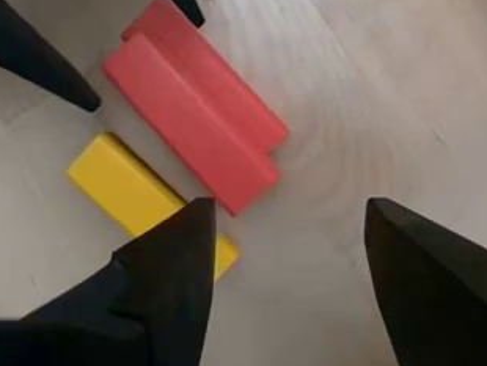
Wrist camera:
End to end, the red block seen at (x=236, y=172) spans about 75 millimetres.
The width of the red block seen at (x=236, y=172) is 21 millimetres.
The picture puts the yellow block seen at (x=117, y=179) at a depth of 199 millimetres.
